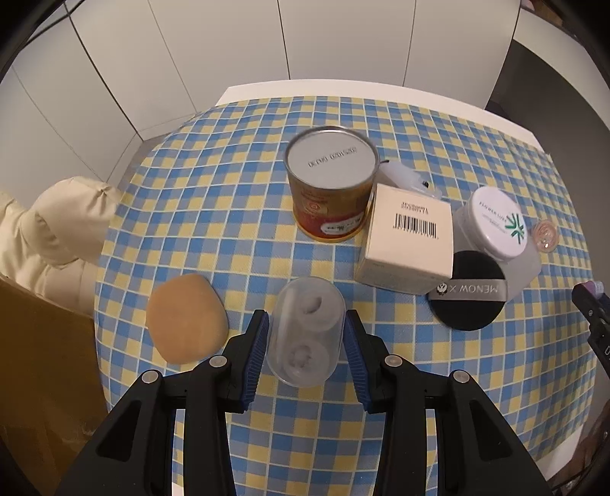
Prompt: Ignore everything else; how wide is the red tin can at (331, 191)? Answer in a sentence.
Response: I'd estimate 4.9 cm.

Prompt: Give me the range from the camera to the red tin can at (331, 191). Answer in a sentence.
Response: The camera is 11.7 cm from the red tin can at (331, 191).

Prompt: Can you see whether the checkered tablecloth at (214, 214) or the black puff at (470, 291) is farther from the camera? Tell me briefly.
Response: The checkered tablecloth, I'd say.

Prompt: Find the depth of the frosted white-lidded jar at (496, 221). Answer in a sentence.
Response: It's about 11.8 cm away.

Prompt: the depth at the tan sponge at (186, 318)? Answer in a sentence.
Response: It's roughly 14.3 cm from the lens.

